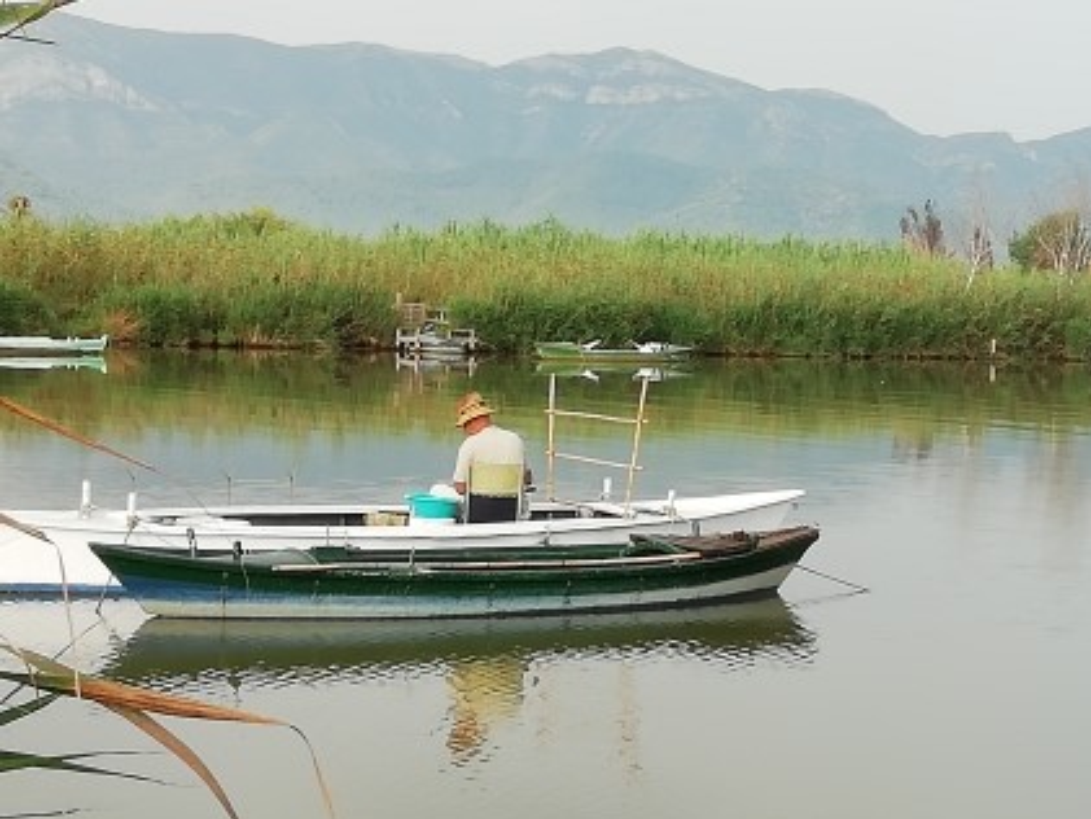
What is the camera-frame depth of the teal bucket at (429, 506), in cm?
1224.2
